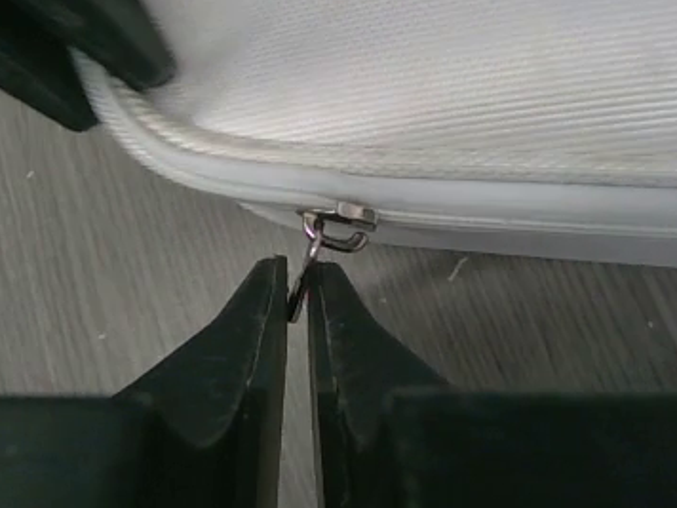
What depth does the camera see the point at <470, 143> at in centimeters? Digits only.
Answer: 12.0
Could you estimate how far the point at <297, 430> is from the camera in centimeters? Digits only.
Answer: 21.2
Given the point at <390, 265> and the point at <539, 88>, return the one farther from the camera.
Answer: point at <390, 265>
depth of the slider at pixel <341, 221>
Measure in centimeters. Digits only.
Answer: 12.2
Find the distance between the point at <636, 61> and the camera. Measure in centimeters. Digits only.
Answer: 11.7
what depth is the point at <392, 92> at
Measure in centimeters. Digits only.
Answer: 12.3
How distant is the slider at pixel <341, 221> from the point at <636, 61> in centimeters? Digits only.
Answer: 5.3
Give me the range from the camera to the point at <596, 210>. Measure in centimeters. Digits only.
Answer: 11.6
